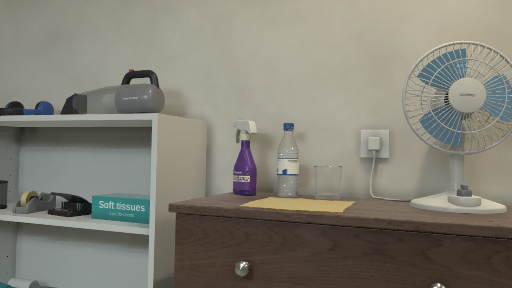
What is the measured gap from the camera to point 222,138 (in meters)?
1.47

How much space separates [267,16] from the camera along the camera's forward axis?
142.7cm

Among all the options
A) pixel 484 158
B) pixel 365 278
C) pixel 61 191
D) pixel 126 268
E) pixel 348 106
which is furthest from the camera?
pixel 61 191

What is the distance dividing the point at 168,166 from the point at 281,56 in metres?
0.50

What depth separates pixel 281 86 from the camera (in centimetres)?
140.3

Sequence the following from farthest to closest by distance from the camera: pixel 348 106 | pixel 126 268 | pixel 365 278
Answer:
pixel 126 268, pixel 348 106, pixel 365 278

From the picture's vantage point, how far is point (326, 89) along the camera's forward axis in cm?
135.1

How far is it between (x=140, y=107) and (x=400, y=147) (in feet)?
2.57

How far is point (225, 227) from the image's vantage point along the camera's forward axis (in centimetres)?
101.0

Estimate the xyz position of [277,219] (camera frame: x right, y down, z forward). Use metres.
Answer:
(0.047, 0.165, 0.954)

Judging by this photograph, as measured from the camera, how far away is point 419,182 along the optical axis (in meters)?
1.25

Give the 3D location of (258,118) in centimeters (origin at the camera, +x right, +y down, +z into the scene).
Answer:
(0.8, -8.3, 142.7)

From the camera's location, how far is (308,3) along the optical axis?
1380mm

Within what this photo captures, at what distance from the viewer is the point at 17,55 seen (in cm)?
181.1

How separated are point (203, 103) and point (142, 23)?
39.4 centimetres

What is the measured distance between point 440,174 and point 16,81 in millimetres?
1653

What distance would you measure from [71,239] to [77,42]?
0.76m

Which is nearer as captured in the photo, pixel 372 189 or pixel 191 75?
pixel 372 189

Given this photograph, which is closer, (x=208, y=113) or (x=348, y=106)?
(x=348, y=106)

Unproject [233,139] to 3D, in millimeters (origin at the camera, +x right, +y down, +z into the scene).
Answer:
(-75, -15, 1456)

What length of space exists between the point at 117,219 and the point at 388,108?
879 millimetres

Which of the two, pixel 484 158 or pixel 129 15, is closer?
pixel 484 158

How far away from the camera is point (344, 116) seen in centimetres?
132.9
